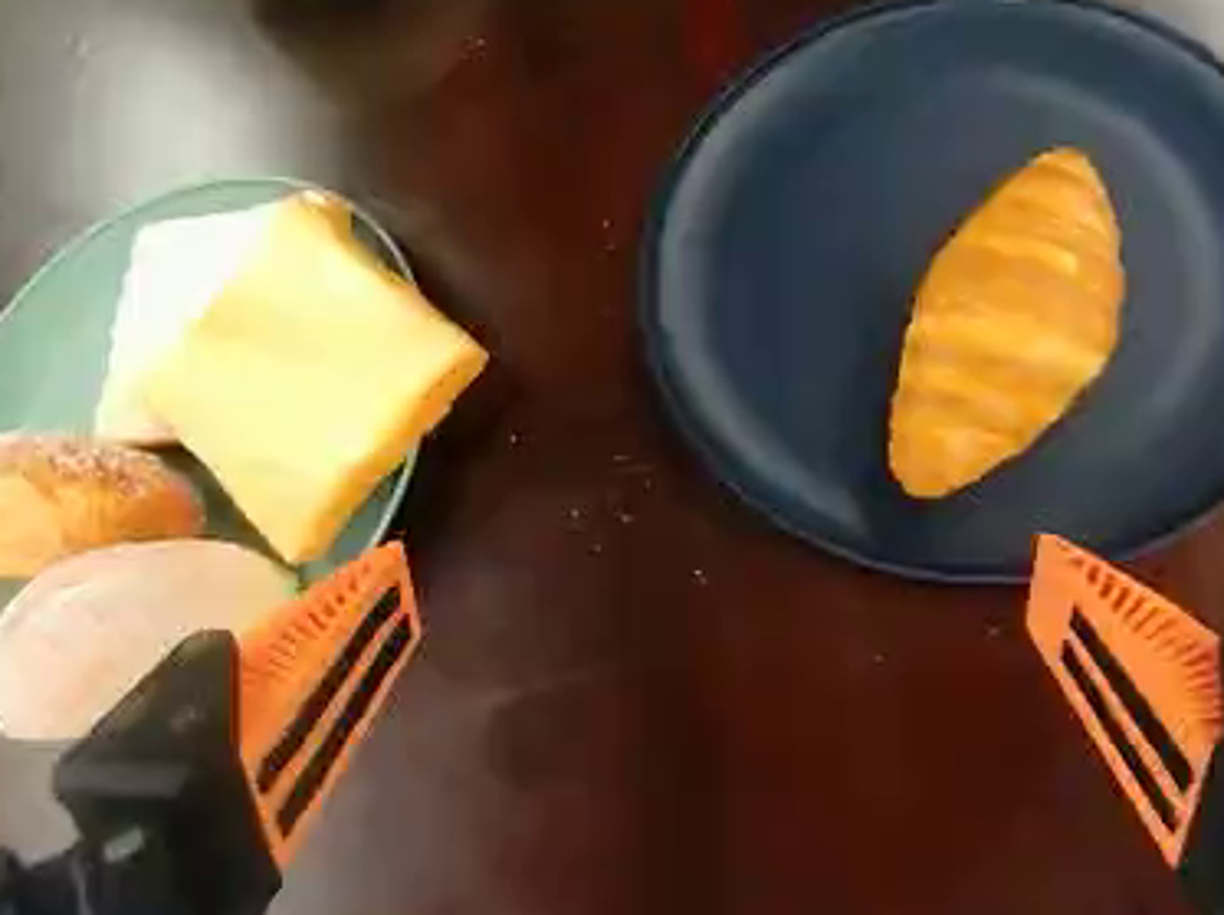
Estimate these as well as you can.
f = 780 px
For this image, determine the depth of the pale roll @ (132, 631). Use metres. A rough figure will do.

0.28

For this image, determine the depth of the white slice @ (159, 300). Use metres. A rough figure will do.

0.36

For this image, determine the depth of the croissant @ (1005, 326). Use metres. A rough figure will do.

0.26

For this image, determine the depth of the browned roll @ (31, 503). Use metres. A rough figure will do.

0.30

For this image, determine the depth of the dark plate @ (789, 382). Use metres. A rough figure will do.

0.31

